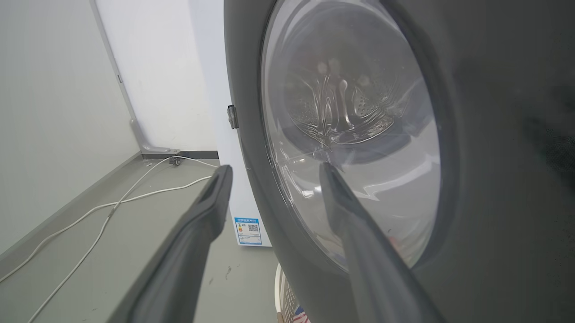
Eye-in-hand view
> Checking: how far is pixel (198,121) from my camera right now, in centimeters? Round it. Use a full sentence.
Measured from the camera, pixel (198,121) is 114 cm away.
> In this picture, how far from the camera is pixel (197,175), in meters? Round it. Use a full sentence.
Measured from the camera, pixel (197,175) is 1.11 m away.
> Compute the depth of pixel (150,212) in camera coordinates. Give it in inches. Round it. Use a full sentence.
In this image, the depth of pixel (150,212) is roughly 35 in.
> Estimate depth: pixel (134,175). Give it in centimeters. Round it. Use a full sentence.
Pixel (134,175) has a depth from the camera of 114 cm.
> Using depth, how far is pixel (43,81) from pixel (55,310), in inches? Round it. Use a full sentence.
The Euclidean distance from pixel (43,81) to pixel (55,310) measures 30 in.
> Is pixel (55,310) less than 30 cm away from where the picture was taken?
No.
